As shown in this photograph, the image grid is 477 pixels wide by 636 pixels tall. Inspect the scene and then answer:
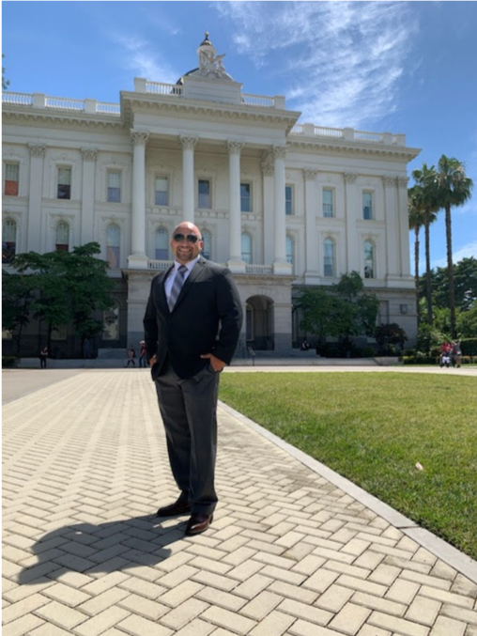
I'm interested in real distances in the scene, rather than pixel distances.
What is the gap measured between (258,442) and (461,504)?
3.43 m

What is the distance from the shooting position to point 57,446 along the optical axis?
22.3 ft

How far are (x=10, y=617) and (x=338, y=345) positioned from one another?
3792 centimetres

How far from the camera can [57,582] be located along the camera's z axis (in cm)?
291

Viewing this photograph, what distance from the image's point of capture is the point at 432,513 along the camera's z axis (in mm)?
3938

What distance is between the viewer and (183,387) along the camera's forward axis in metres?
3.89

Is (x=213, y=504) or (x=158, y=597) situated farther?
(x=213, y=504)

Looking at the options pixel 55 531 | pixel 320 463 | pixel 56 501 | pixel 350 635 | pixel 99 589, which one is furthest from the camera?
pixel 320 463

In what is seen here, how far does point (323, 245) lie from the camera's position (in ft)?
147

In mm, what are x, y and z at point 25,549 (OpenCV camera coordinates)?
(-1482, 1610, 3381)

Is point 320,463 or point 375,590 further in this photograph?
point 320,463

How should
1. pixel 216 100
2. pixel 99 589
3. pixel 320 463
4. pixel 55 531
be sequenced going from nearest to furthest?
pixel 99 589 → pixel 55 531 → pixel 320 463 → pixel 216 100

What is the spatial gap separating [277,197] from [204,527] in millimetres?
37456

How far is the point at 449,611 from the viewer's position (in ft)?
8.61

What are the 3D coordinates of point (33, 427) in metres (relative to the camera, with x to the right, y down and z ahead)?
(-3.44, 1.84, 8.12)

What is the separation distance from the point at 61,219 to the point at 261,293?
683 inches

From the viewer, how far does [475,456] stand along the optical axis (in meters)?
5.66

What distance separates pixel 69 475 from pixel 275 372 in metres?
17.3

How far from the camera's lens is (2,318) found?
147 centimetres

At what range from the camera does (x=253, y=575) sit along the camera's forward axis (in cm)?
304

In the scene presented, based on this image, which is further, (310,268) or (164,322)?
(310,268)

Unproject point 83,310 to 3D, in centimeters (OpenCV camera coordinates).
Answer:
(-1028, -50, 3209)

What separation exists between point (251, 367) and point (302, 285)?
1579 cm
